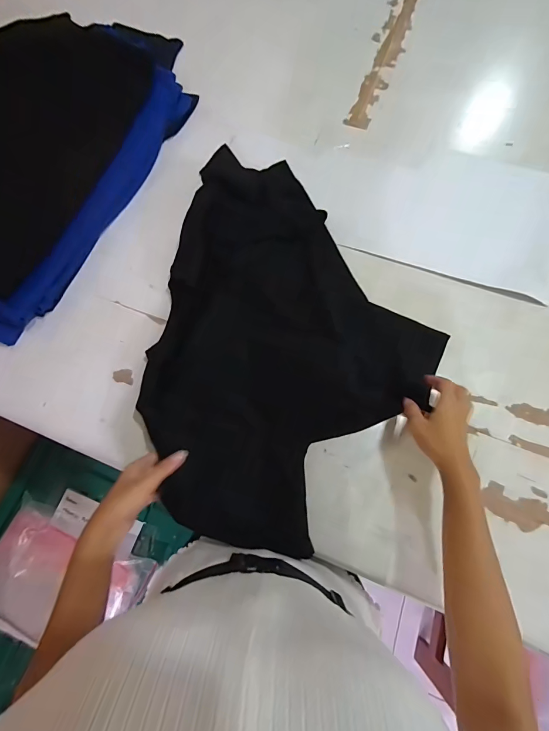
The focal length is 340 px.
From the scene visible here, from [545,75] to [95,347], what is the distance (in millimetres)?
1019

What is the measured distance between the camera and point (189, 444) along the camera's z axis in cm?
44.8

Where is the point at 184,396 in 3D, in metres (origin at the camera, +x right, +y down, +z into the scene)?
(-0.124, 0.043, 0.473)

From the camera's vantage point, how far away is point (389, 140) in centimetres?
65.0

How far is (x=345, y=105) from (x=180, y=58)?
15.03 inches

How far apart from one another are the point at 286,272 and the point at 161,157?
36.1cm

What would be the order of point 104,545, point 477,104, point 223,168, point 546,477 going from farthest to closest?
point 477,104 → point 223,168 → point 546,477 → point 104,545

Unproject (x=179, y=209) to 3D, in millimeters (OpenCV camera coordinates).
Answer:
(-164, -271, 593)

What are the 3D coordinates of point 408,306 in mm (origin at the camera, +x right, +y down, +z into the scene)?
(211, -94, 538)

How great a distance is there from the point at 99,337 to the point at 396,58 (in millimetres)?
827

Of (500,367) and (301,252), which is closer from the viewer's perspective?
(500,367)

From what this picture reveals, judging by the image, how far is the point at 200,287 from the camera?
1.727ft

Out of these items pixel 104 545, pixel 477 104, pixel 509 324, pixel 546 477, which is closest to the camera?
pixel 104 545

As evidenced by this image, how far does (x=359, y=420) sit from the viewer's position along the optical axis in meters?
0.468

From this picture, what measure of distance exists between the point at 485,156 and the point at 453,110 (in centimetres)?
12.6

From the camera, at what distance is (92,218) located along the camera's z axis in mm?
590

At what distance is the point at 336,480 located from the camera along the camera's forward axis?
449 mm

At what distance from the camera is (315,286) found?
0.517 m

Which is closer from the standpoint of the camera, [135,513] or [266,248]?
[135,513]

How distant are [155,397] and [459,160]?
0.673 m

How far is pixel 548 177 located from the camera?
1.949 ft

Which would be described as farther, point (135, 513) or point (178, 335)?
point (178, 335)

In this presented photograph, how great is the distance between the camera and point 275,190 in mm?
579
